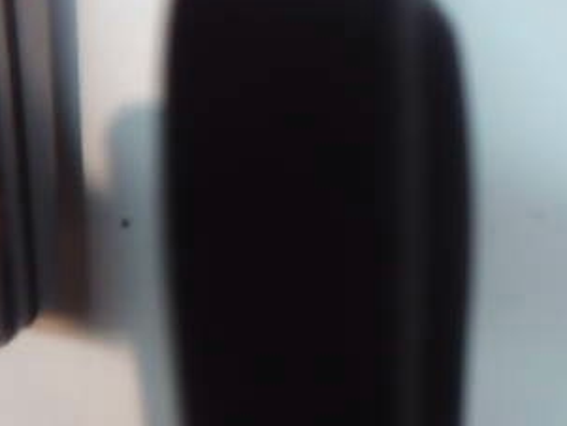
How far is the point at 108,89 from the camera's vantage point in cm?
12.3

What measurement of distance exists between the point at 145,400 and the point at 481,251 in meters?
0.06

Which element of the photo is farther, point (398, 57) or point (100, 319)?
point (100, 319)

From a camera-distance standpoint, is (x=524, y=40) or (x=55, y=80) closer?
(x=524, y=40)

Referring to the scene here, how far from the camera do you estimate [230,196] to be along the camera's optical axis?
11.7cm

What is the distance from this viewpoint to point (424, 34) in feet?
0.35

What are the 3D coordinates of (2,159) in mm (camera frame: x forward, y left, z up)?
(112, 34, 6)

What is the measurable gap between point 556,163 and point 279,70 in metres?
0.04

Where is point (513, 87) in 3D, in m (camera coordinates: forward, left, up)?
(0.106, -0.029, 0.016)

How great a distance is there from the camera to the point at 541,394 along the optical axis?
0.12 m

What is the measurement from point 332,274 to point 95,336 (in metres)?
0.05

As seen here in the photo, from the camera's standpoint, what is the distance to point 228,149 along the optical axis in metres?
0.12

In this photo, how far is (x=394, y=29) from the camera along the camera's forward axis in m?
0.11

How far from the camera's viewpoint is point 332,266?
0.11 m

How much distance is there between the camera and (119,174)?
0.419 ft

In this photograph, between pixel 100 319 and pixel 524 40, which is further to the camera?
pixel 100 319

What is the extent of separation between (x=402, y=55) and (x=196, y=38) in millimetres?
27
